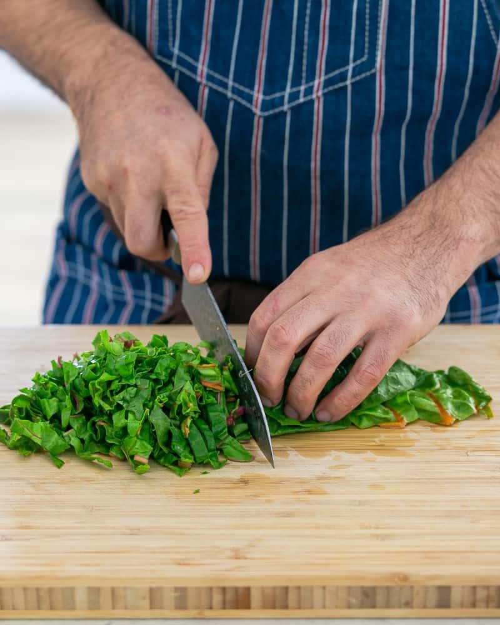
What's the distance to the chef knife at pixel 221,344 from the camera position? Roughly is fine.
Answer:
768 millimeters.
